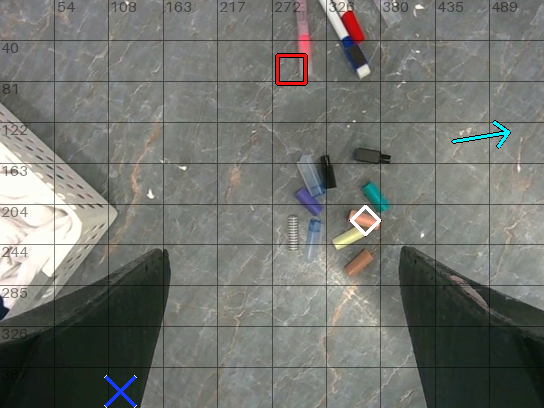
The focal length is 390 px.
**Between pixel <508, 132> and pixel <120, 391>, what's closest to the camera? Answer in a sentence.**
Pixel <120, 391> sits closer.

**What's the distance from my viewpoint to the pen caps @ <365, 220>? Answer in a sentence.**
That's 387 mm.

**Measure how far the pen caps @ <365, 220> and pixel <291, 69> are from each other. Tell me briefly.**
Roughly 169 mm.

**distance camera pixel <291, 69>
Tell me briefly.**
Looks like 398 mm.

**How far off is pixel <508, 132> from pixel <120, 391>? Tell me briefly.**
~392 mm

